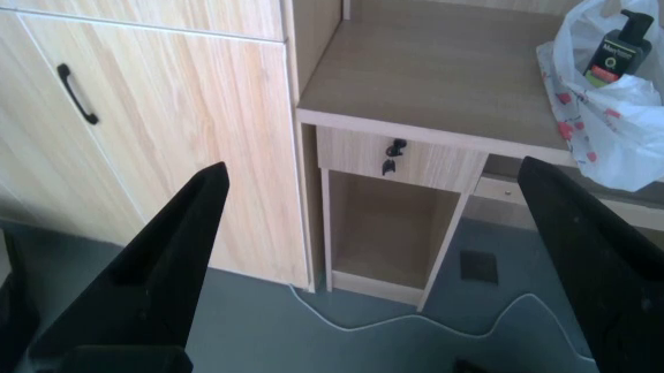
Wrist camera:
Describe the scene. The view shows light wood-look furniture, with a tall cabinet on the left and a desk with a small drawer and open compartment beside it. A white bag holding a dark bottle sits on the desk at the right, and a pale cable runs across the grey floor. Two dark gripper fingers reach in from the sides.
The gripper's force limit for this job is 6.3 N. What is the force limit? The force limit is 6.3 N.
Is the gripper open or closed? The gripper is open.
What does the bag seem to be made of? Thin plastic
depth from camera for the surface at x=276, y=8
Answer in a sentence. It's 495mm away.
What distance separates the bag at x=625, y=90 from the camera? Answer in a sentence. I'd say 483mm.
